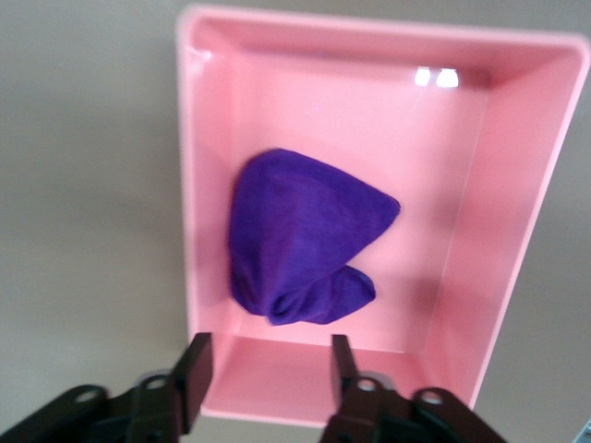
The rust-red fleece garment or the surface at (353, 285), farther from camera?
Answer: I can't find the rust-red fleece garment in this picture.
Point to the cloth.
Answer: (301, 235)
